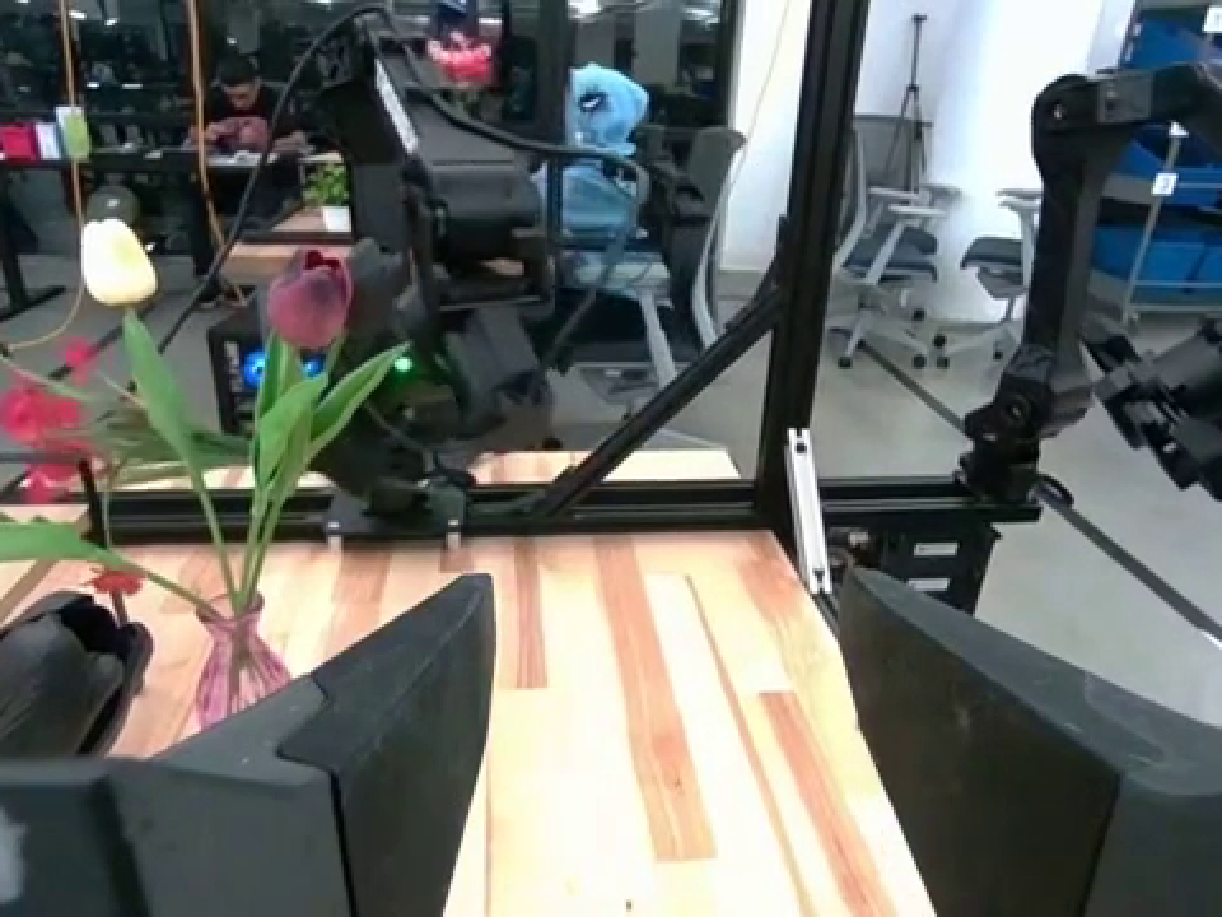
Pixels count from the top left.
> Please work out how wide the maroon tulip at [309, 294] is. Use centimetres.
4 cm
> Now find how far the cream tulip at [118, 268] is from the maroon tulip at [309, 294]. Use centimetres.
14 cm
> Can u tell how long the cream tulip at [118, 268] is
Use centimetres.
5 cm
